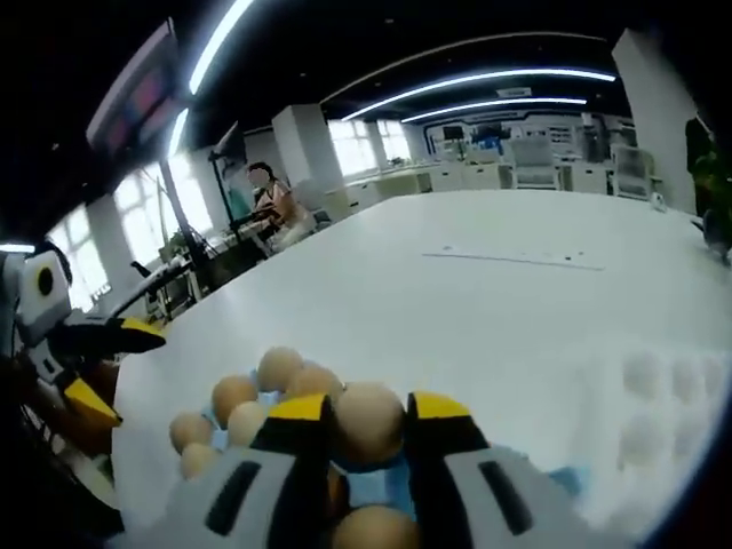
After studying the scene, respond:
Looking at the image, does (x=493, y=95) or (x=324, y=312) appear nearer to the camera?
(x=324, y=312)

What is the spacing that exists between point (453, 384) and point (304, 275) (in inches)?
13.99

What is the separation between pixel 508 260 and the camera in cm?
29.8

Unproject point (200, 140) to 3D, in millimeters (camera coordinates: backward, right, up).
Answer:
(-3000, -3101, 2622)

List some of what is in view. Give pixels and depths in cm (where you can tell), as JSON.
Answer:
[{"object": "white tray", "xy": [658, 395]}, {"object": "blue egg tray", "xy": [391, 494]}, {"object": "brown egg", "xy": [368, 422], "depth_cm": 8.5}]

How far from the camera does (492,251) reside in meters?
0.34

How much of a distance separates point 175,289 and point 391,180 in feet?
9.49

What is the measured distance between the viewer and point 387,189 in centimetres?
306.8

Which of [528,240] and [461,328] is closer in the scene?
[461,328]

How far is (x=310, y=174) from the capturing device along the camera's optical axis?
370.5 centimetres

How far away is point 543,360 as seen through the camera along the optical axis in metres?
0.15

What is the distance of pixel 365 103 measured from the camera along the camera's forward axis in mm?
4260

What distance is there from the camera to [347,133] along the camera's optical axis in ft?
16.12

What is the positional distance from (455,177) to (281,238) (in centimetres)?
183.3

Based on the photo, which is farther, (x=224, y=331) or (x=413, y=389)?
(x=224, y=331)

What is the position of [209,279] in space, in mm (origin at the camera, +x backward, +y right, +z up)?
(-659, -521, 10)

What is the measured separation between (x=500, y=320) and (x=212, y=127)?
4.76 m

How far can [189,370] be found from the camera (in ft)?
0.82
